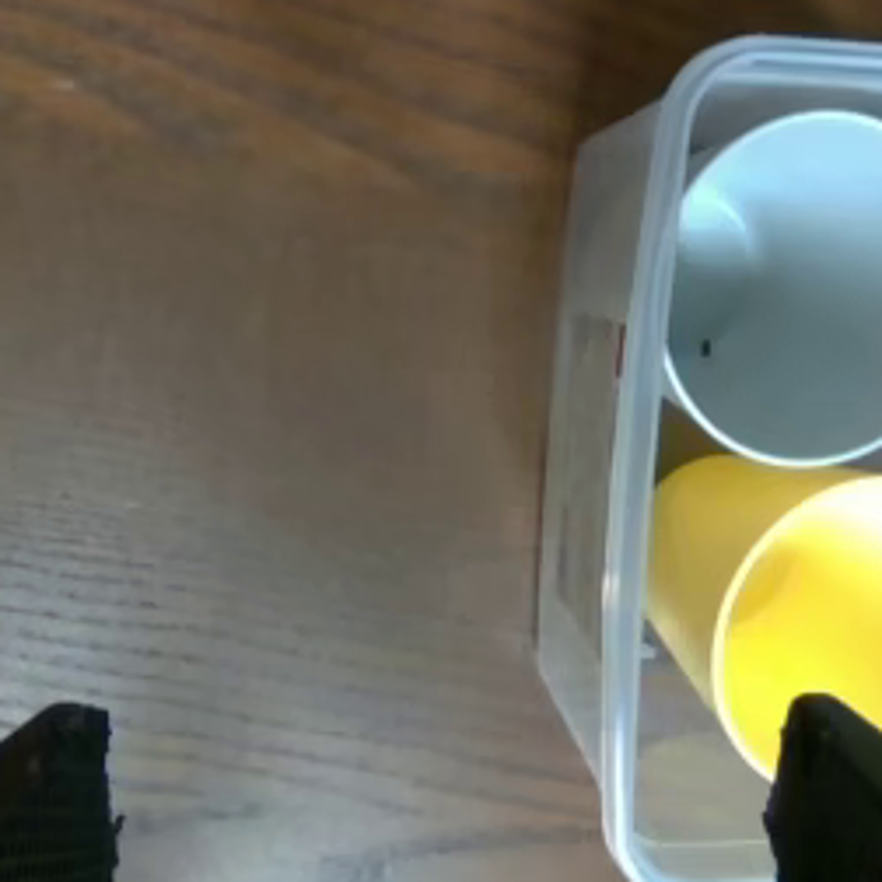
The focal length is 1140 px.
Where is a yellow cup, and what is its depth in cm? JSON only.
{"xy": [834, 575], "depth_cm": 30.2}
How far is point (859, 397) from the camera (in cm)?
27.0
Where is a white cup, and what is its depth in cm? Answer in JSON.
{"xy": [824, 260], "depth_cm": 29.6}
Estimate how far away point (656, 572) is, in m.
0.284
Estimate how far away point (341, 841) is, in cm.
33.4
